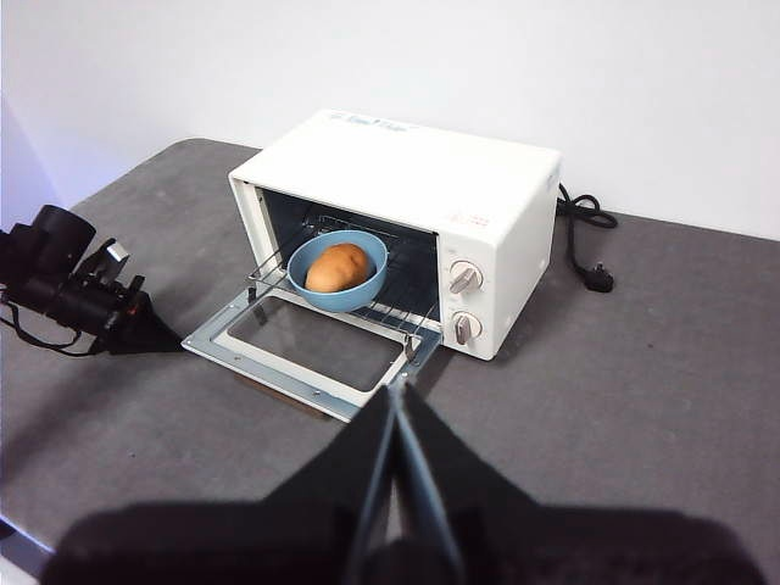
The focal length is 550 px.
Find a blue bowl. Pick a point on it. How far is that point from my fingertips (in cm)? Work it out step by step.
Where the fingertips would meet: at (399, 396), depth ≈ 13.4 cm
Blue bowl: at (343, 301), depth ≈ 64.1 cm
Ahead = object depth − fingertip depth = 64.1 − 13.4 = 50.7 cm
Right of the fingertips ≈ -6.6 cm
Down from the fingertips ≈ -1.3 cm
Distance = √(ahead² + right² + down²) = √(50.7² + (-6.6)² + (-1.3)²) = 51.1 cm
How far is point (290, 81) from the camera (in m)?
1.023
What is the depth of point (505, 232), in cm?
55.6
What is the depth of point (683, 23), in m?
0.704
